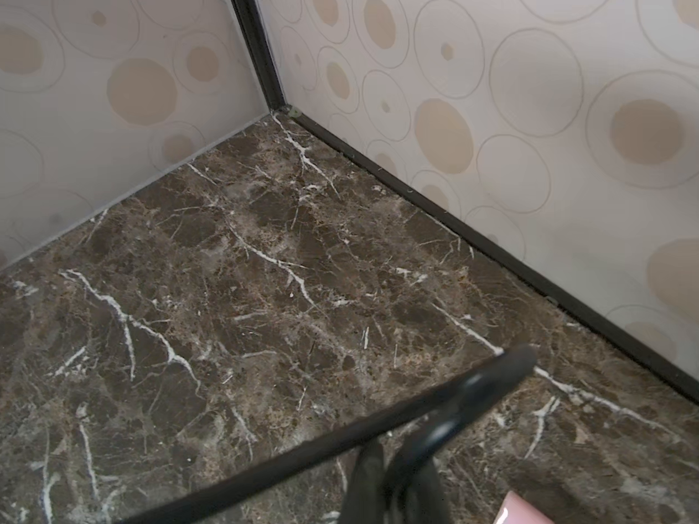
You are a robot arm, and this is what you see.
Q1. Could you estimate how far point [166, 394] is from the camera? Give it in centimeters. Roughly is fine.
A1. It's 46 cm away.

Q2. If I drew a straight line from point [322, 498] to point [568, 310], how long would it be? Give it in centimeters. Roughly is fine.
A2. It's about 35 cm.

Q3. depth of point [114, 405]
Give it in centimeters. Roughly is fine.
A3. Roughly 47 cm.

